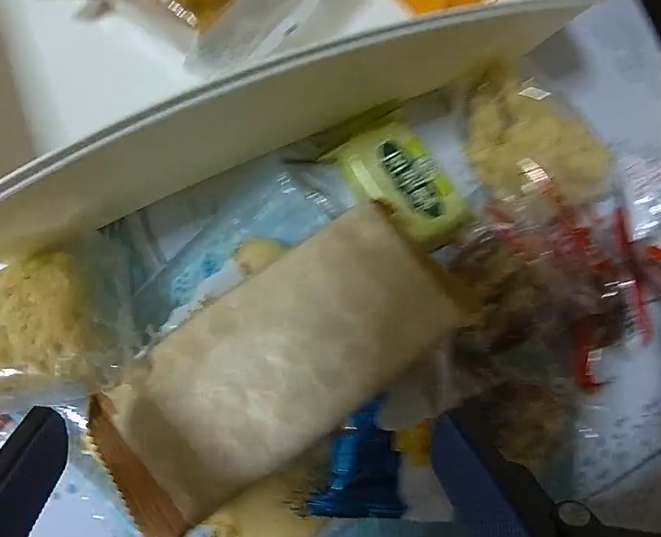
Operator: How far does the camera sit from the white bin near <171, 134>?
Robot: Close to 122 mm.
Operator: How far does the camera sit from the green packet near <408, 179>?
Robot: Close to 199 mm.
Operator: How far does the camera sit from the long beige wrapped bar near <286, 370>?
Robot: Close to 139 mm.
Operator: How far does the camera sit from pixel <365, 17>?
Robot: Close to 225 mm.
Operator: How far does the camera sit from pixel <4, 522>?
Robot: Close to 64 mm.
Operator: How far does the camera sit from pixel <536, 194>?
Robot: Close to 192 mm.
